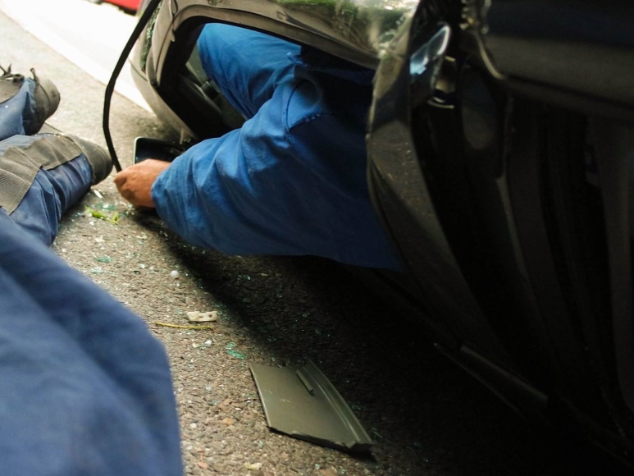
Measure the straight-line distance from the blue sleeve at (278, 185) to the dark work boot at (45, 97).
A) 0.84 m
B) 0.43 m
A
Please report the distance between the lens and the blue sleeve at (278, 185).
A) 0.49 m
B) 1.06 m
B
